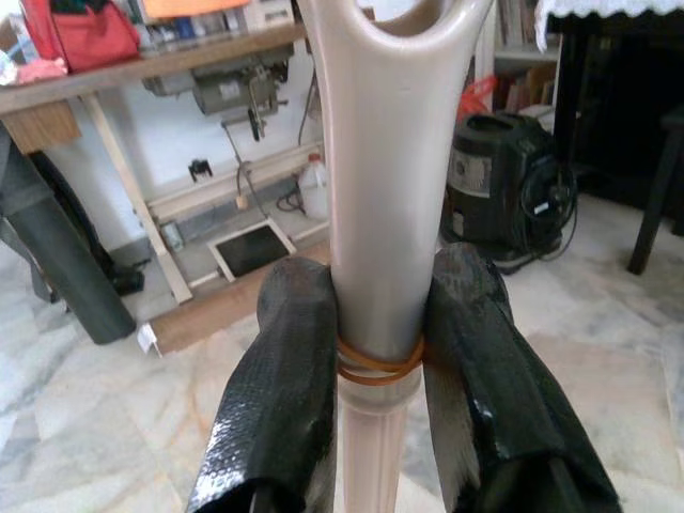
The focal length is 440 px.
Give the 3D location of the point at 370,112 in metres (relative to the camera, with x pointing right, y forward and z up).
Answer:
(0.003, 0.064, 0.021)

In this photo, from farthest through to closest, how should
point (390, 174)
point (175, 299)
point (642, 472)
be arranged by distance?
point (175, 299)
point (642, 472)
point (390, 174)

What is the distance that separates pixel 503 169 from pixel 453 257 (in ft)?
3.713

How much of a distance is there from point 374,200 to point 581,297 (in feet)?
4.145

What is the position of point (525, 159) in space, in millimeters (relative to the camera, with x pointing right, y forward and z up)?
(456, 1110, 243)

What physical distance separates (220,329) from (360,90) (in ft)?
4.218

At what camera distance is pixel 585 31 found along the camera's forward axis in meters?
1.099

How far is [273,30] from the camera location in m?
1.180

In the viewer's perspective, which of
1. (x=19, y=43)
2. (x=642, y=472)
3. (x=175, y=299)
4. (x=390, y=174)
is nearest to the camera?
(x=390, y=174)

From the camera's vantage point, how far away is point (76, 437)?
41.06 inches

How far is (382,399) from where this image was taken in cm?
9.8

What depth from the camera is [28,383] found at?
1.212m

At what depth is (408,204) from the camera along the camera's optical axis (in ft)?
0.252

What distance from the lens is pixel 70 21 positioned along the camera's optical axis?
97.4 cm

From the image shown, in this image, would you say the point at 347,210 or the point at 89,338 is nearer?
the point at 347,210

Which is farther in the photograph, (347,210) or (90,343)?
(90,343)

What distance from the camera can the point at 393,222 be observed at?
7.7cm

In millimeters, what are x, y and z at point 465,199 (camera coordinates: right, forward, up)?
(343, 1259, 161)

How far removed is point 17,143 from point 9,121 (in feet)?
0.154

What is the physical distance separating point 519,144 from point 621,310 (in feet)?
1.629

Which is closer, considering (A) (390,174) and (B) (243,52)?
(A) (390,174)

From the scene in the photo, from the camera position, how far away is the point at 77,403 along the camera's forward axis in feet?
3.700

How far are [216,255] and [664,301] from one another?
128.4 centimetres
